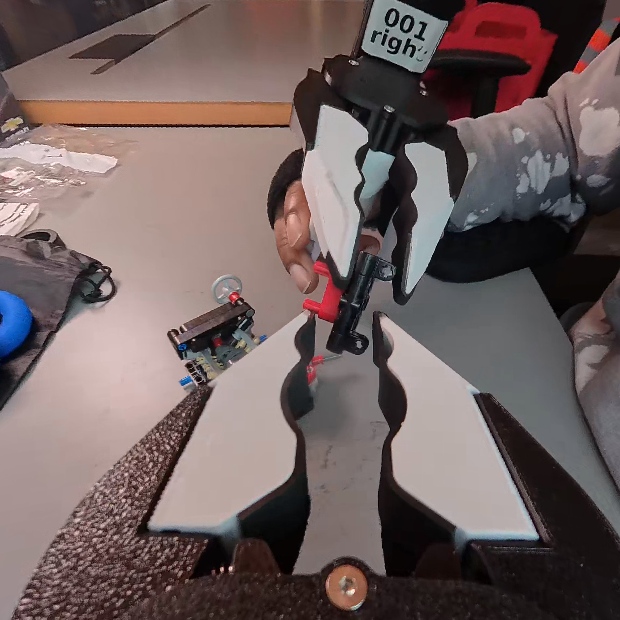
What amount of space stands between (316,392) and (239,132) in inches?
20.03

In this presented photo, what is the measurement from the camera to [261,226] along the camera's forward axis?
0.420 meters

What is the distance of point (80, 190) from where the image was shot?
0.500 m

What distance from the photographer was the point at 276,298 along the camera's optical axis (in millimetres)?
330

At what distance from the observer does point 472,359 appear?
0.861 feet

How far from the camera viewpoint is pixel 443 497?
0.062 m

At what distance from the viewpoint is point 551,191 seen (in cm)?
33.9

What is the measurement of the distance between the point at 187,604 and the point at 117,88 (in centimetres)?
80.5

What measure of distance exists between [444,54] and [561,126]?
546mm

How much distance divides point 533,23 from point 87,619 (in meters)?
1.115

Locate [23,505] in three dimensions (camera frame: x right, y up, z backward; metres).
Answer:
(-0.163, -0.115, -0.212)

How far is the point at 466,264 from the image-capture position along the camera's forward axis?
0.319 metres

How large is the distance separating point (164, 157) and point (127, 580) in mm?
589

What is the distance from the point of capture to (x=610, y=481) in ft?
0.615

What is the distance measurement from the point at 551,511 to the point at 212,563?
6.1 centimetres

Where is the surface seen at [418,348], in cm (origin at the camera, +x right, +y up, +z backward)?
(3.4, -1.3, -10.8)

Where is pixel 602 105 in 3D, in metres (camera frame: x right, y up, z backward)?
(0.240, 0.162, -0.293)

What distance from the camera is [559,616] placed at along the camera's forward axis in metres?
0.043
